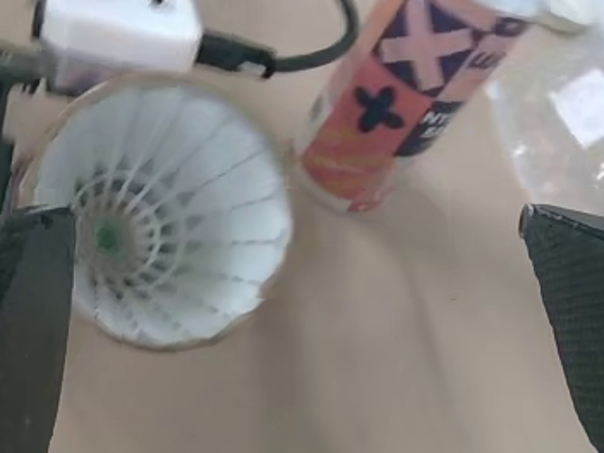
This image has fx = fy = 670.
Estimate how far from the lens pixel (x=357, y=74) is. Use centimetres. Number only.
33.0
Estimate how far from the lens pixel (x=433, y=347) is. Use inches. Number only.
14.0
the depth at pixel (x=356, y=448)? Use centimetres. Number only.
29.9
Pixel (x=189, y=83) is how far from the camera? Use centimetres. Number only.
17.0
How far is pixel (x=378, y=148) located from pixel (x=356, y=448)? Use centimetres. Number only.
14.4
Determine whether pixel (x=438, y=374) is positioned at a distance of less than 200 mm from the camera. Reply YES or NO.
NO
